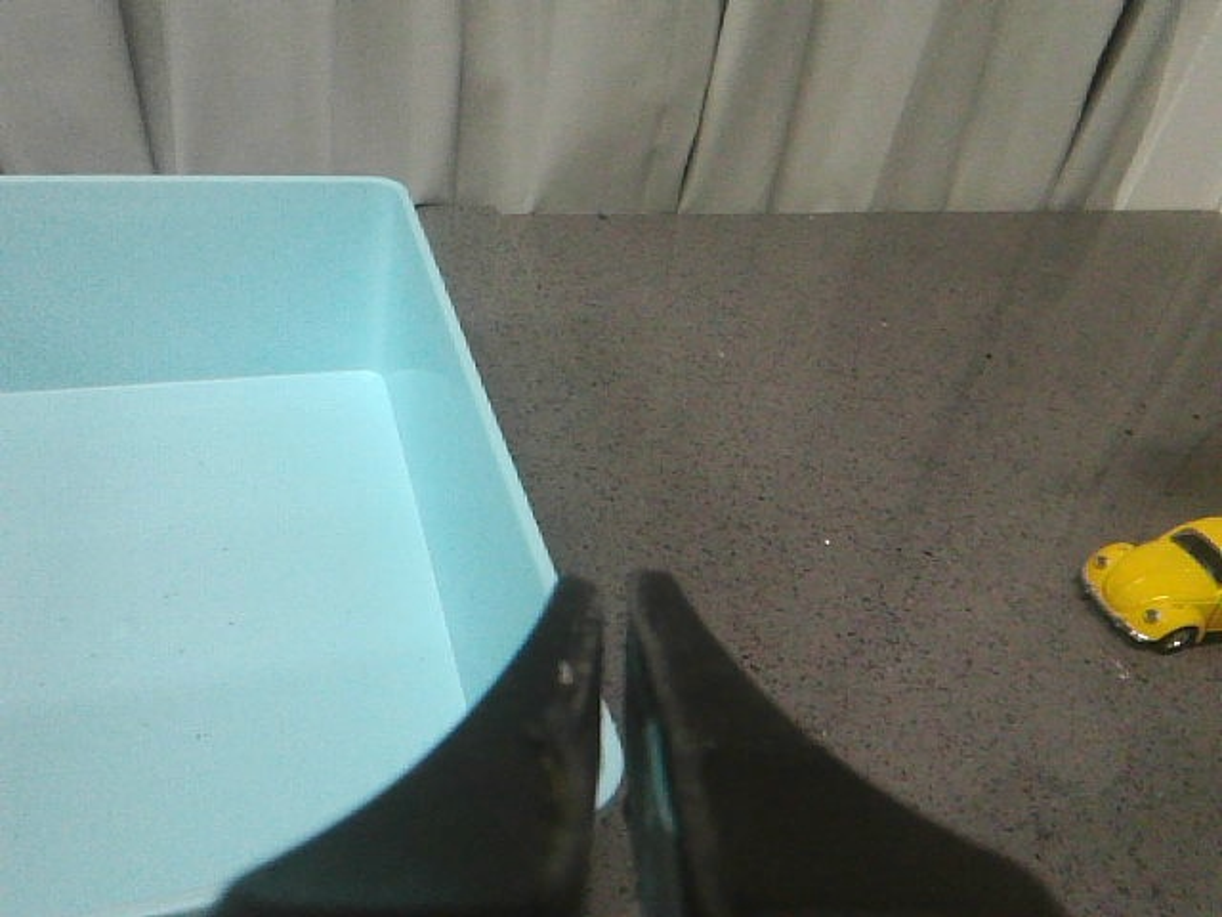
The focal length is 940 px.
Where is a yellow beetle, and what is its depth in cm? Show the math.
Position in the image: (1156, 587)
Opposite edges: (1149, 541), (1179, 648)
Apparent size = sqrt((1179 - 1149)^2 + (648 - 541)^2) = 111 px
True size: about 4.7 cm
Distance from the camera = focal length * true size / apparent size = 940 * 4.7 / 111 = 39.8 cm
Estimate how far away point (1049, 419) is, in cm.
54.9
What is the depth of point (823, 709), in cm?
35.6
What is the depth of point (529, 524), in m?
0.258
